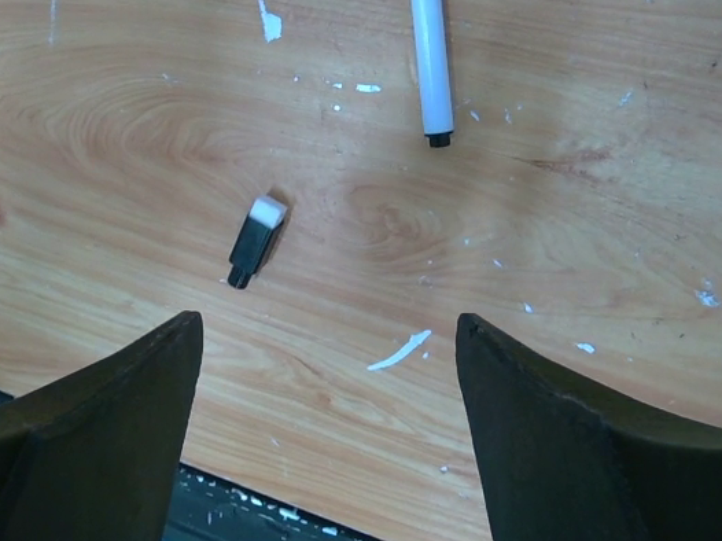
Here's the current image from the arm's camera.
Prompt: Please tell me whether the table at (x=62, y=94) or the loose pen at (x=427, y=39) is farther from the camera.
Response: table

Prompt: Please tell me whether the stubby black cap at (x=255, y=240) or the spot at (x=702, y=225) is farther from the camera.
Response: stubby black cap at (x=255, y=240)

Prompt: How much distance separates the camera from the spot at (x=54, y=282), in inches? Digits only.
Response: 10.2

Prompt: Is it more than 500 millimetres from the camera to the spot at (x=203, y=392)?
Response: no

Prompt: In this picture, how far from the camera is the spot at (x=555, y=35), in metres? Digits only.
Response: 0.167

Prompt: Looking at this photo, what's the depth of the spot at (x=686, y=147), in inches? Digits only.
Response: 6.7

